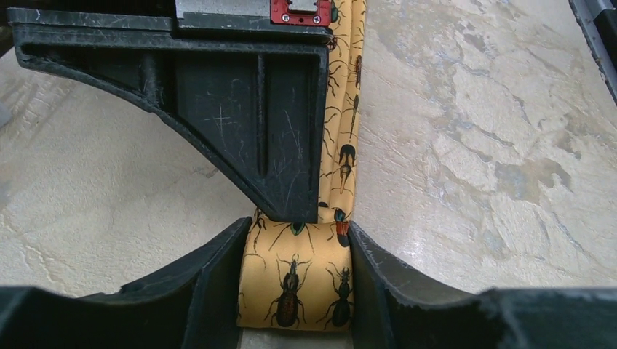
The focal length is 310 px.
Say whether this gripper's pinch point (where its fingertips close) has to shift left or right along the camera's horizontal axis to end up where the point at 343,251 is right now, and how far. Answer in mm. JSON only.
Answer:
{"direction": "right", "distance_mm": 18}

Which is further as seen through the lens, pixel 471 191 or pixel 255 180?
pixel 471 191

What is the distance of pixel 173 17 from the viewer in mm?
98

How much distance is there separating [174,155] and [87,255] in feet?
0.21

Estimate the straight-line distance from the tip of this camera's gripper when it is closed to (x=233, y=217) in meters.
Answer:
0.03

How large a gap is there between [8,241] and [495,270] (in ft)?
0.76

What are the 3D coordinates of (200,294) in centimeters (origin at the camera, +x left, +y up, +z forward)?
(2.8, -3.0, 7.8)

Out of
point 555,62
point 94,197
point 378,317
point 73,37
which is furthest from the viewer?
point 555,62

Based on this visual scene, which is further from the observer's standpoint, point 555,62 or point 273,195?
point 555,62

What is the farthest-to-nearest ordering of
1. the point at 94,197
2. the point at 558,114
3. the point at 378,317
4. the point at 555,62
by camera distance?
the point at 555,62 → the point at 558,114 → the point at 94,197 → the point at 378,317

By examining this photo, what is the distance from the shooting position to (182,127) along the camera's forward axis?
0.11 m

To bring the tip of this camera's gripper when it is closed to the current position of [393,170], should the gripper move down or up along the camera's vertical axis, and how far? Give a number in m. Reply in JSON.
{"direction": "up", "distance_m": 0.027}

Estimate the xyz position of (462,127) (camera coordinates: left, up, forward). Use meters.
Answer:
(-0.096, 0.031, 0.200)

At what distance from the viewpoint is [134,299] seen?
6.0 centimetres

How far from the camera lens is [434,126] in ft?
0.65

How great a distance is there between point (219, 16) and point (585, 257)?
20.4 cm

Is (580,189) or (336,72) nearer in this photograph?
(336,72)

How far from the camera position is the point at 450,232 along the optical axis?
163mm

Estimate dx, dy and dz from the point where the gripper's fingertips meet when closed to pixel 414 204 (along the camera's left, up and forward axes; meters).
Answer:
(-0.062, 0.009, 0.021)

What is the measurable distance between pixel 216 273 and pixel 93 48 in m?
0.08

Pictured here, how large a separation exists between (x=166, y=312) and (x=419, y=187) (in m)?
0.15

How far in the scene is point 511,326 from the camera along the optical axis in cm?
3.1

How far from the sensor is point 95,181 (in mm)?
162

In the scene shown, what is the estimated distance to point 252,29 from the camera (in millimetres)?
99

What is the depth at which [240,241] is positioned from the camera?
120mm

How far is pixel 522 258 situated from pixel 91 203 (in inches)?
8.62

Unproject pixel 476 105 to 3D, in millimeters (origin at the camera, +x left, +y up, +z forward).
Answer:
(-111, 48, 211)
